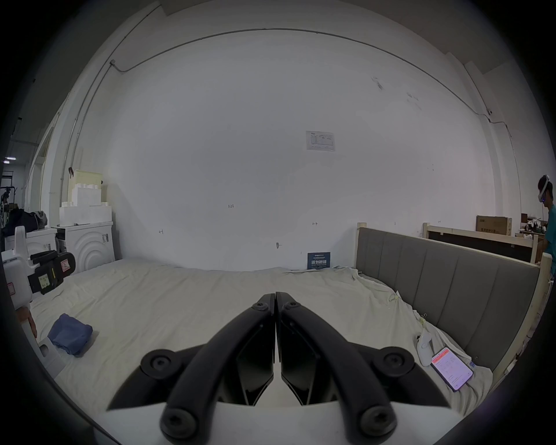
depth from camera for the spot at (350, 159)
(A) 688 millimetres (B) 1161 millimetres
B

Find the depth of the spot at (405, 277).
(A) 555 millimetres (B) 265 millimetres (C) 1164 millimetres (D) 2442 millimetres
A

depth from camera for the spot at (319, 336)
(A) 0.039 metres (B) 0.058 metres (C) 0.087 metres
B

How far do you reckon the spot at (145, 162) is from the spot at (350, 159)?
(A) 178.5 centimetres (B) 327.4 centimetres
A

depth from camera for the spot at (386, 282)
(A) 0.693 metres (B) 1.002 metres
A

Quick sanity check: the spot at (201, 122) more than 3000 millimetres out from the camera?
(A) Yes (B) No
B

